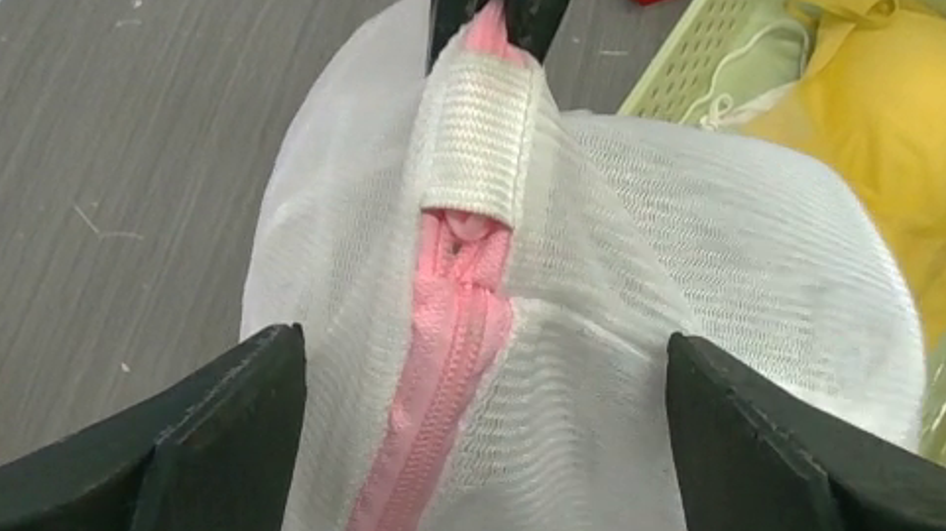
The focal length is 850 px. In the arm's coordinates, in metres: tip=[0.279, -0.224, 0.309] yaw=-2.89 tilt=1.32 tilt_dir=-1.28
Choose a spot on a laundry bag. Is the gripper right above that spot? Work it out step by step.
Laundry bag: pixel (500, 236)
Going straight down, the gripper lands at: (482, 348)
Gap right in the picture ≈ 0.009 m
Gap up in the picture ≈ 0.003 m
Picture right, in the arm's axes = (cos(yaw), sin(yaw)) = (cos(-2.89), sin(-2.89)) = (-0.969, -0.249)
Picture up, in the arm's axes = (-sin(yaw), cos(yaw)) = (0.249, -0.969)
Move = gap right × picture right + gap up × picture up = 0.009 × (-0.969, -0.249) + 0.003 × (0.249, -0.969) = (-0.008, -0.005) m
New position = tip + move = (0.279, -0.224) + (-0.008, -0.005) = (0.271, -0.229) m
Distance to move = √((-0.008)² + (-0.005)²) = 0.009 m
Lined up (within 0.02 m)? 0.009 < 0.02, so yes
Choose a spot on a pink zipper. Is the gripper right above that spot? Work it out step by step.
Pink zipper: pixel (459, 309)
Going straight down, the gripper lands at: (482, 348)
Gap right in the picture ≈ 0.003 m
Gap up in the picture ≈ -0.007 m, ignoring height (the point only appears above the landing spot because of the viewpoint)
Picture right, in the arm's axes = (cos(yaw), sin(yaw)) = (cos(-2.89), sin(-2.89)) = (-0.969, -0.249)
Picture up, in the arm's axes = (-sin(yaw), cos(yaw)) = (0.249, -0.969)
Move = gap right × picture right + gap up × picture up = 0.003 × (-0.969, -0.249) + (-0.007) × (0.249, -0.969) = (-0.005, 0.006) m
New position = tip + move = (0.279, -0.224) + (-0.005, 0.006) = (0.274, -0.218) m
Distance to move = √((-0.005)² + 0.006²) = 0.008 m
Lined up (within 0.02 m)? 0.008 < 0.02, so yes
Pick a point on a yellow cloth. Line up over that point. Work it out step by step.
Yellow cloth: pixel (911, 113)
Going straight down, the gripper lands at: (482, 348)
Gap right in the picture ≈ 0.172 m
Gap up in the picture ≈ 0.192 m
Picture right, in the arm's axes = (cos(yaw), sin(yaw)) = (cos(-2.89), sin(-2.89)) = (-0.969, -0.249)
Picture up, in the arm's axes = (-sin(yaw), cos(yaw)) = (0.249, -0.969)
Move = gap right × picture right + gap up × picture up = 0.172 × (-0.969, -0.249) + 0.192 × (0.249, -0.969) = (-0.119, -0.229) m
New position = tip + move = (0.279, -0.224) + (-0.119, -0.229) = (0.160, -0.453) m
Distance to move = √((-0.119)² + (-0.229)²) = 0.258 m
Lined up before the move (within 0.02 m)? 0.258 ≥ 0.02, so no
